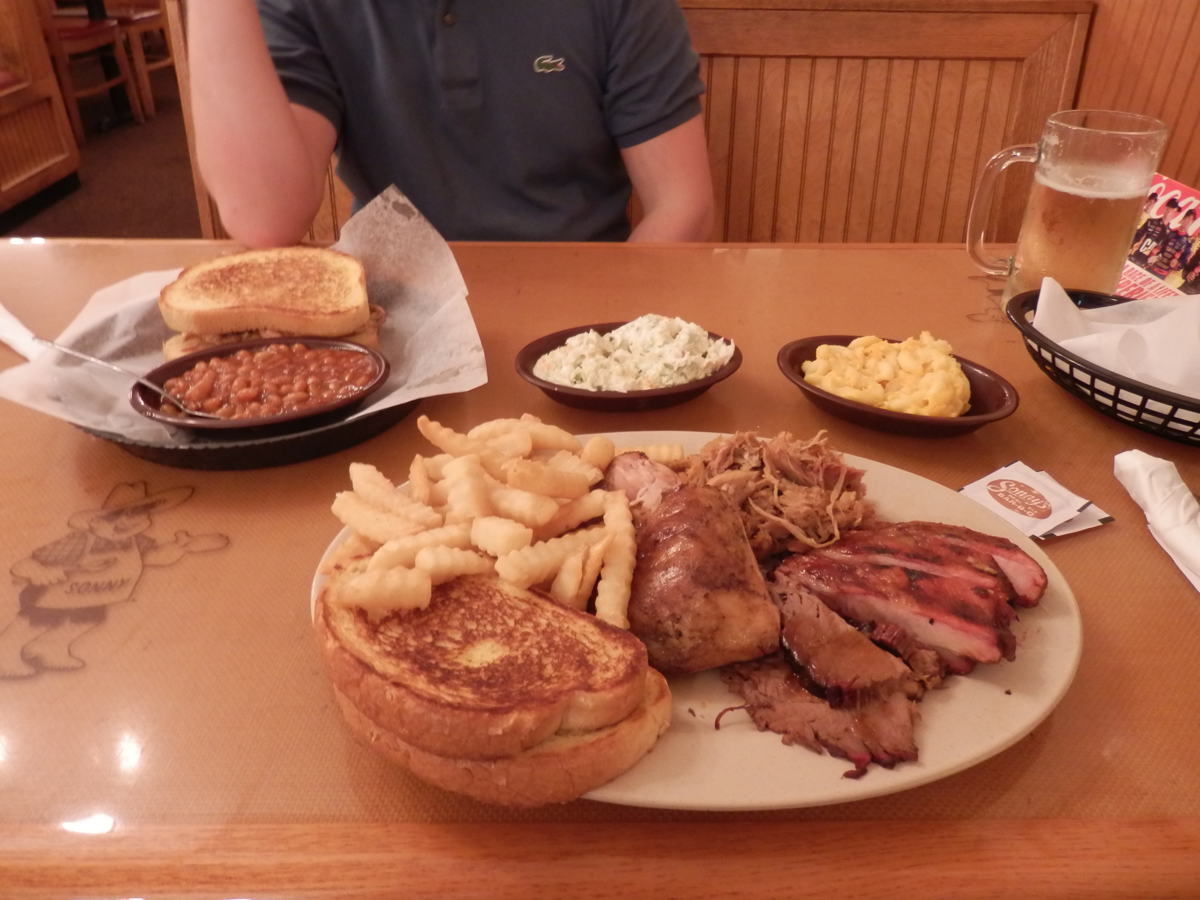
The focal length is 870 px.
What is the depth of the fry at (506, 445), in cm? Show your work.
Edge pixels: (485, 444), (531, 438)
True span ≈ 2.6 cm
Span in pixels = sqrt((531 - 485)^2 + (444 - 438)^2) = 46 px
Distance from the camera = focal length * true span / span in pixels = 870 * 2.6 / 46 = 49.2 cm
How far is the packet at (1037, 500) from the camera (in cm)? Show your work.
Edge pixels: (961, 490), (1113, 518)
True span ≈ 9.0 cm
Span in pixels = sqrt((1113 - 961)^2 + (518 - 490)^2) = 155 px
Distance from the camera = focal length * true span / span in pixels = 870 * 9.0 / 155 = 50.5 cm
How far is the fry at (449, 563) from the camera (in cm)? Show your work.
Edge pixels: (415, 558), (493, 566)
True span ≈ 3.4 cm
Span in pixels = sqrt((493 - 415)^2 + (566 - 558)^2) = 78 px
Distance from the camera = focal length * true span / span in pixels = 870 * 3.4 / 78 = 37.9 cm
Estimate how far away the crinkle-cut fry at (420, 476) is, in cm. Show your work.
Edge pixels: (420, 454), (420, 503)
True span ≈ 2.6 cm
Span in pixels = 503 - 454 = 49 px
Distance from the camera = focal length * true span / span in pixels = 870 * 2.6 / 49 = 46.2 cm
